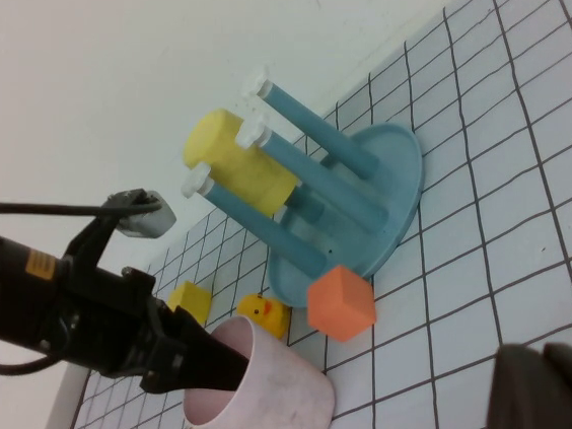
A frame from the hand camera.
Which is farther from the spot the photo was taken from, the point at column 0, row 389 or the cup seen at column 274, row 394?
Of the point at column 0, row 389 and the cup seen at column 274, row 394, the one sitting further away is the point at column 0, row 389.
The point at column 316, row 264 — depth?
From where the picture was taken, the point at column 316, row 264 is about 0.495 metres away.
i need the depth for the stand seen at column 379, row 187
In camera coordinates, the stand seen at column 379, row 187 has a depth of 0.508 metres.
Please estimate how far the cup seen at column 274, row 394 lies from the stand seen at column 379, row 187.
The actual distance between the cup seen at column 274, row 394 and the stand seen at column 379, row 187 is close to 0.201 metres.
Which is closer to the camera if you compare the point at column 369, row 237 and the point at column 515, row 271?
Checking the point at column 369, row 237 against the point at column 515, row 271, the one with less depth is the point at column 515, row 271.
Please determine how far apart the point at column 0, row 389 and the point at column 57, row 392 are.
The point at column 0, row 389 and the point at column 57, row 392 are 0.288 metres apart.
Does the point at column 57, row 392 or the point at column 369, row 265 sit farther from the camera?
Of the point at column 57, row 392 and the point at column 369, row 265, the more remote from the camera is the point at column 57, row 392.
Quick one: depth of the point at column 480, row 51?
The distance from the camera to the point at column 480, row 51 is 0.522 metres.
